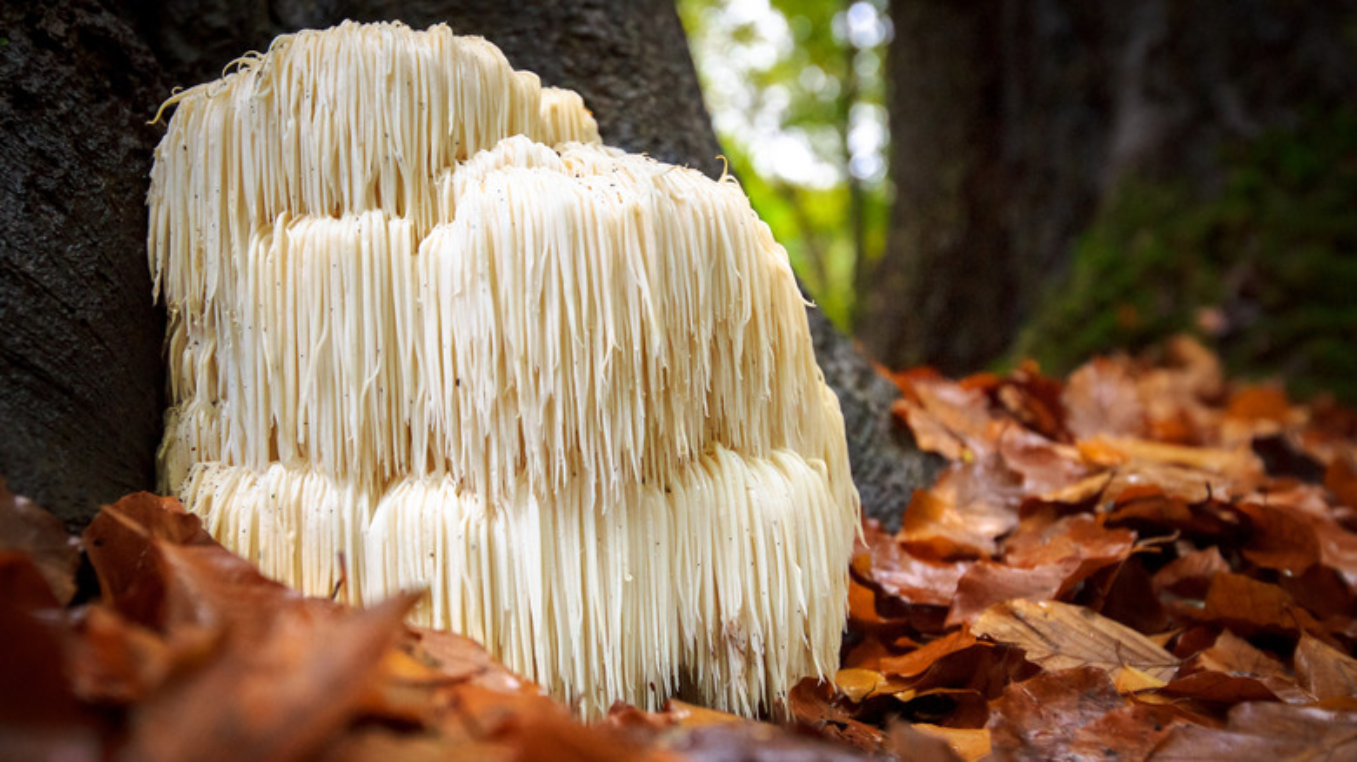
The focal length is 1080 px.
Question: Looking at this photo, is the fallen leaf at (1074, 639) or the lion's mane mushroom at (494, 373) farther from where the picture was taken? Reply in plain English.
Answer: The fallen leaf is deeper.

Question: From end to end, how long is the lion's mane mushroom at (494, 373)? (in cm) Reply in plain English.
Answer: About 26.6 cm.

